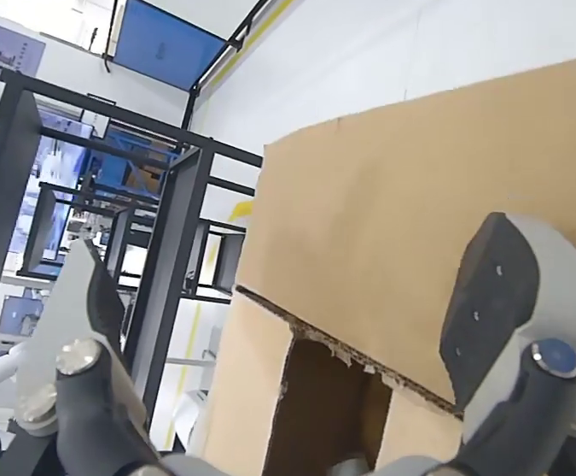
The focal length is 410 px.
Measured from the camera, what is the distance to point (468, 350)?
85 mm

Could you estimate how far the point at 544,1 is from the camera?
103.0 cm

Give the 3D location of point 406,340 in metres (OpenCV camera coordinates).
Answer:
(0.044, 0.041, 0.157)

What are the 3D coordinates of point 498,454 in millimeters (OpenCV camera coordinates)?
(31, 33, 61)

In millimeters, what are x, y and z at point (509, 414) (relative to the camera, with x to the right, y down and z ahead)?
(35, 29, 64)

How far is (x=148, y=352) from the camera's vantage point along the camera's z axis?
2.678 feet

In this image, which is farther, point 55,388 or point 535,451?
point 55,388

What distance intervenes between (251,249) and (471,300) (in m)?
0.241

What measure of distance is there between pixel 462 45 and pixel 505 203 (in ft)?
4.586

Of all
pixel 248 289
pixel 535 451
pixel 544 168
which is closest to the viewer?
pixel 535 451

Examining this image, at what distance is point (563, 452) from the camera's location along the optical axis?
76 mm

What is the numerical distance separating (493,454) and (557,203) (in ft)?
0.243

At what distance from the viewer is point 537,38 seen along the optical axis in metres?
1.032

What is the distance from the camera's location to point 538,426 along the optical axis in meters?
0.063

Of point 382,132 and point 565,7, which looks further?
point 565,7

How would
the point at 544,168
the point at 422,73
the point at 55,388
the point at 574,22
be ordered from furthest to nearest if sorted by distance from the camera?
the point at 422,73 > the point at 574,22 > the point at 544,168 > the point at 55,388

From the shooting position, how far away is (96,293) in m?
0.101

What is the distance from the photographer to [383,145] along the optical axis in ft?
0.587

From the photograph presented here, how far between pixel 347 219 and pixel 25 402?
0.476ft

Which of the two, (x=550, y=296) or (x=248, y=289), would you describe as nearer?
(x=550, y=296)

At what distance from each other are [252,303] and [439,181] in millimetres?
188

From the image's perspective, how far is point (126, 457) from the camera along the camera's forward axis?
2.69 inches

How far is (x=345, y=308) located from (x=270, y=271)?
0.310 ft
